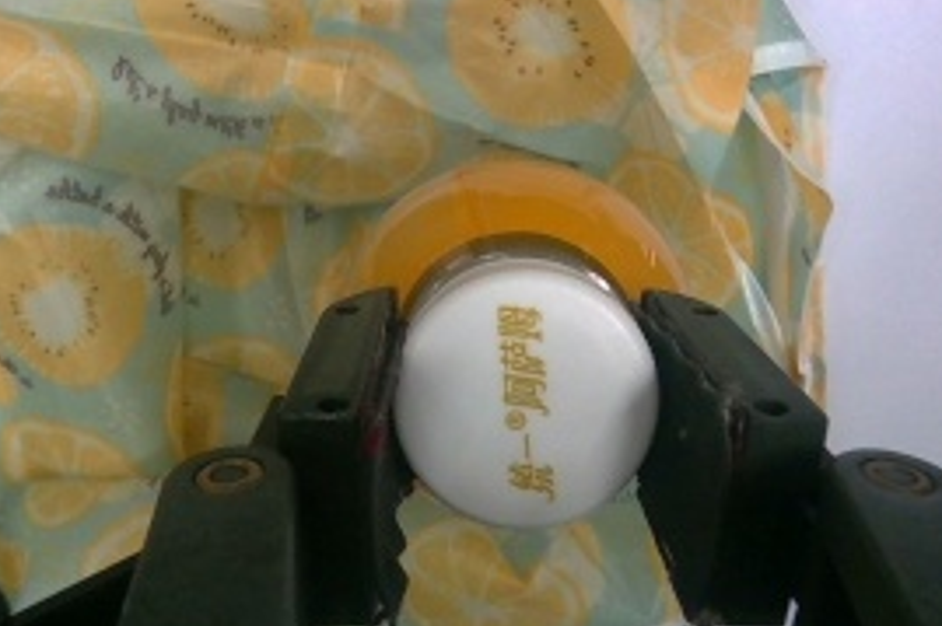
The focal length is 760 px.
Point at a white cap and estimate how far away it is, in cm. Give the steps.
Location: (527, 389)
Opposite edges: (527, 260), (527, 526)
Span in the image = 526 - 260 = 266 px
True span ≈ 3.3 cm
Depth = focal length × true span / span in the image = 760 × 3.3 / 266 = 9.4 cm
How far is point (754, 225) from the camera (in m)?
0.22
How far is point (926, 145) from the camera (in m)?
0.24
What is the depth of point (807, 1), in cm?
24.2
